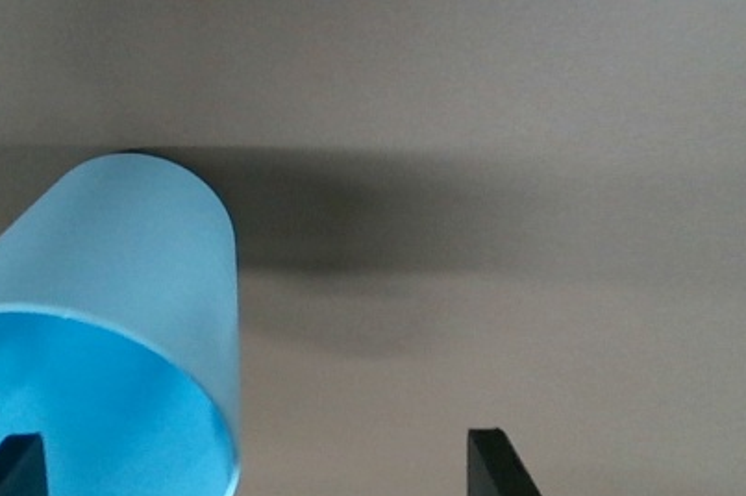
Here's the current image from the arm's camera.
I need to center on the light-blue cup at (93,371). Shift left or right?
Left
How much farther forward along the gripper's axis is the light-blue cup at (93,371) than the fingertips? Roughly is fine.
0.04 m
